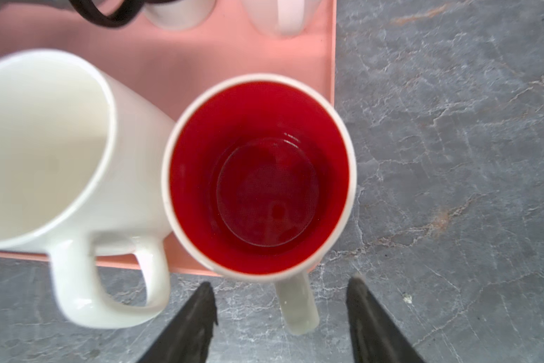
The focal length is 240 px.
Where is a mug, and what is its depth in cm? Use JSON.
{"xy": [259, 166], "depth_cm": 17.8}
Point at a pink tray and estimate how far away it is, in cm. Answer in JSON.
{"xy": [168, 64], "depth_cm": 20.5}
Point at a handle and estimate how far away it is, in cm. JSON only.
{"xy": [95, 17], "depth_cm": 14.5}
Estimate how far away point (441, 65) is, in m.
0.209
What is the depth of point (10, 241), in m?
0.088
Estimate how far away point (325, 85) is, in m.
0.197
